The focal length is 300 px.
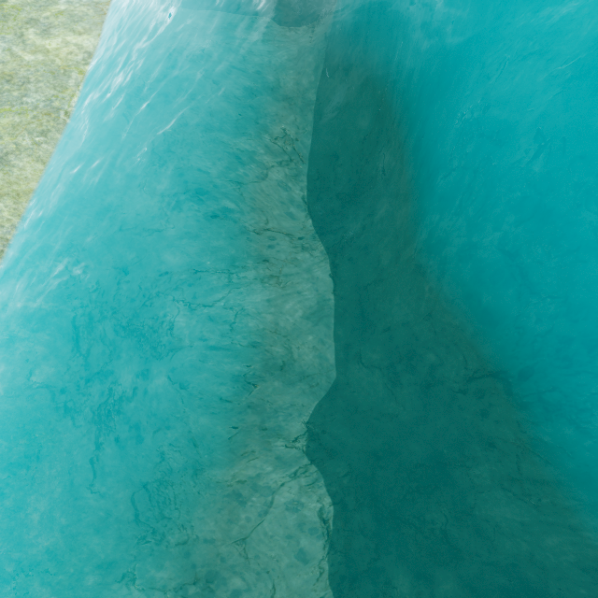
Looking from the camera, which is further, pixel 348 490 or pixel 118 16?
pixel 118 16

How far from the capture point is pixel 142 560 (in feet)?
25.1

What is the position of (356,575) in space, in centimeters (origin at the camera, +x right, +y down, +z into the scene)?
(167, 804, 871)

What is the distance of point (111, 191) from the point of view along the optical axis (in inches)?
384

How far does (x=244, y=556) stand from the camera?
312 inches

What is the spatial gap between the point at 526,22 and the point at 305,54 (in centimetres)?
1025

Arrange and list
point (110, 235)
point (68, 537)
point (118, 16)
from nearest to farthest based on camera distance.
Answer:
point (68, 537), point (110, 235), point (118, 16)

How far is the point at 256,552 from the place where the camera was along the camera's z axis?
26.2ft

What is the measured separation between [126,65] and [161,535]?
15201mm

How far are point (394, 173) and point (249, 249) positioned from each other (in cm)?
516

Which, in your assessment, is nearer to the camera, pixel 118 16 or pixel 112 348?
pixel 112 348

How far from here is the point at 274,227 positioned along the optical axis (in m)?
10.9

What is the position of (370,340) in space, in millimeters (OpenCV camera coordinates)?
(2187, 1272, 9148)

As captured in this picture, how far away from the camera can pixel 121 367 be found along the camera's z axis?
8.23m

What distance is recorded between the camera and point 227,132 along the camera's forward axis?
10930 millimetres

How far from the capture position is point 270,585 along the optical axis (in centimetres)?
788

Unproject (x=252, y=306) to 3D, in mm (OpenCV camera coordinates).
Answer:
(-1374, 236, 8883)

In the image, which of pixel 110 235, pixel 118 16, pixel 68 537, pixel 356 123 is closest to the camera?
pixel 68 537

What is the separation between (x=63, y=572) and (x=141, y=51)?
642 inches

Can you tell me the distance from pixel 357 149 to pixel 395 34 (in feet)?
11.2

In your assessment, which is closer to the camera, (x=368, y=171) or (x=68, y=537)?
(x=68, y=537)

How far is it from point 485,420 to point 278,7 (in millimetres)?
19244

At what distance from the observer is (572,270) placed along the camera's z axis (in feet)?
13.1
